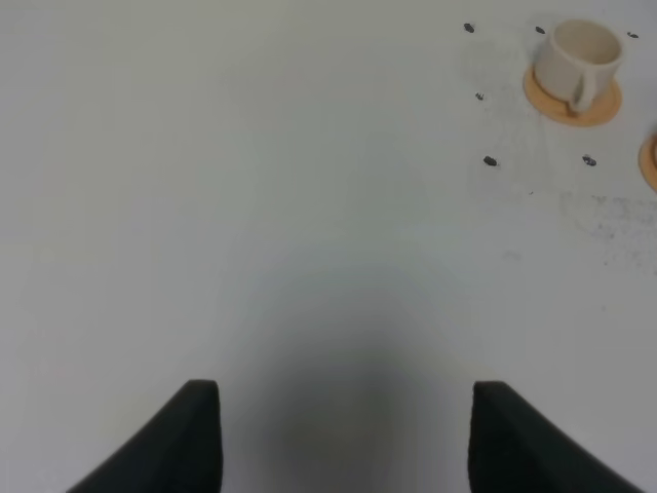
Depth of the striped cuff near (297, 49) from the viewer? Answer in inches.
not in view

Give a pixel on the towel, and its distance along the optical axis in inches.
can't see any towel

